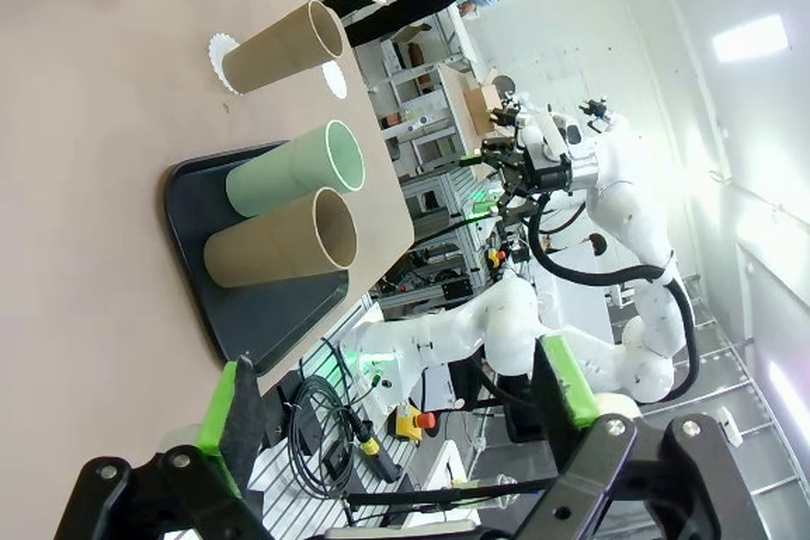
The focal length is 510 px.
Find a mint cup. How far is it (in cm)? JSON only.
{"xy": [324, 157], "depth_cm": 55.3}
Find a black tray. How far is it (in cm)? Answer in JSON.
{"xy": [256, 321], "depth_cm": 61.1}
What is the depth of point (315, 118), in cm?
90.4
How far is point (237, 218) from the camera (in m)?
0.633
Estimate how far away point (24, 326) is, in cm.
34.1
